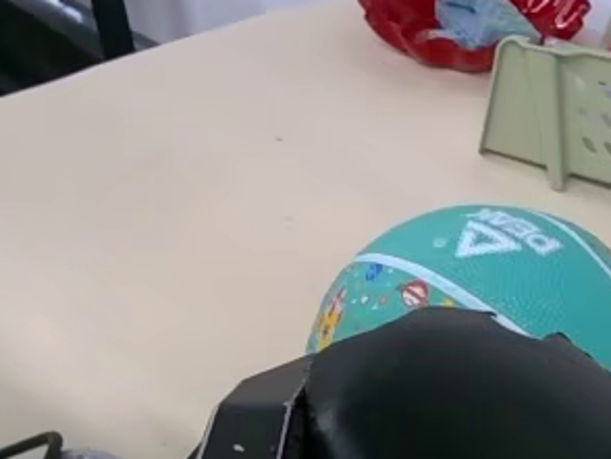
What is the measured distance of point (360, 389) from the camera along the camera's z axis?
0.075 meters

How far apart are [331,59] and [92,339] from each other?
0.433m

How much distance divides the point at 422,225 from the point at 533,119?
0.319 meters

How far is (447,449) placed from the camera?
7.0 cm

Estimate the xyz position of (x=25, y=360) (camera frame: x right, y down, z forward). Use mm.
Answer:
(-175, 84, 530)

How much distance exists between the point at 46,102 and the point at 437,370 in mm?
806

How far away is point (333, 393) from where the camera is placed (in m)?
0.076

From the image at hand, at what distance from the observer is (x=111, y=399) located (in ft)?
1.618

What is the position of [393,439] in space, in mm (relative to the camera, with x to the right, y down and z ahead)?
(8, 19, 70)

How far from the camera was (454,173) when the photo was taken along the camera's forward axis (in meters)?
0.664

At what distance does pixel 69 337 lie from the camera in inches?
21.39

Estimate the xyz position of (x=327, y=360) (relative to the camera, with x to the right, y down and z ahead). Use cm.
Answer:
(0.2, 1.4, 8.3)

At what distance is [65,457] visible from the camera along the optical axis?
1.147ft

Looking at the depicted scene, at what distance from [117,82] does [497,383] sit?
819 mm

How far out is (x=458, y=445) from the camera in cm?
7.0

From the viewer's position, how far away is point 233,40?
911 millimetres
